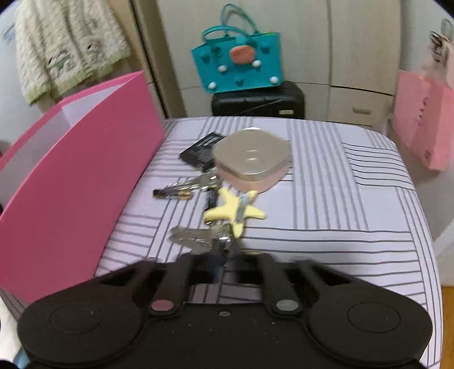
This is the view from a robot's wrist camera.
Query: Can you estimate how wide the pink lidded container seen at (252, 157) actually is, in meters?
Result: About 0.083 meters.
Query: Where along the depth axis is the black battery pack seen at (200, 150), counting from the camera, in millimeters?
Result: About 261 millimeters.
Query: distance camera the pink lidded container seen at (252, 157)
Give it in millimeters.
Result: About 206 millimeters.
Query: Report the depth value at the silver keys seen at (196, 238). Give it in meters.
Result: About 0.174 meters.
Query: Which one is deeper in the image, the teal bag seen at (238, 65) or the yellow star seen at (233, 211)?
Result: The teal bag.
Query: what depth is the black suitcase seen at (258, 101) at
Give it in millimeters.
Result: About 686 millimeters.
